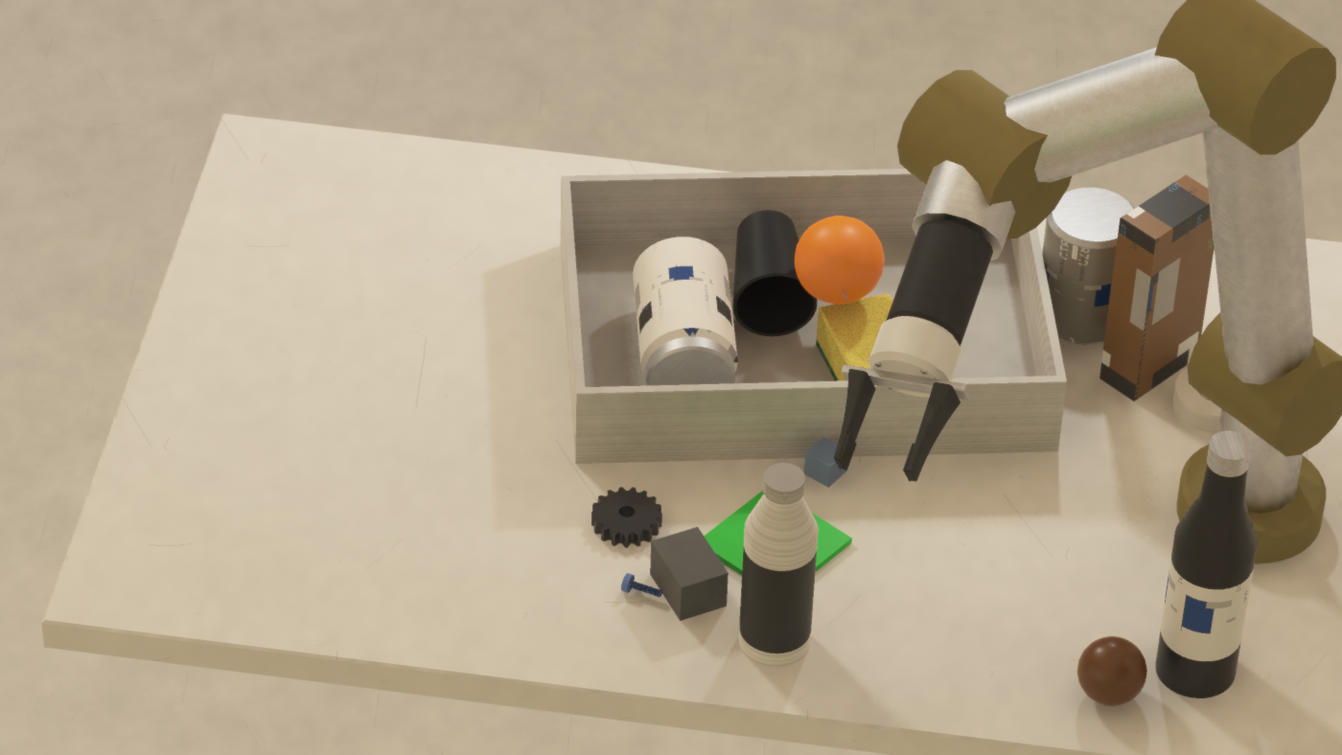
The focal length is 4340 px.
how far is the bottle located at (1210,578) from the cup located at (769,277) in real life
Answer in metres.
0.55
how far is the surface at (301,654) from the gear located at (626,516) in real life
Answer in metres.
0.28
how far is the surface at (148,658) from the jar located at (684,314) in real life
Answer in metres.
0.50
how far is the surface at (945,252) from the surface at (1003,351) in real life
Answer in metres.
0.51
how far is the surface at (1219,664) from the surface at (723,330) in real life
Answer in metres.
0.49
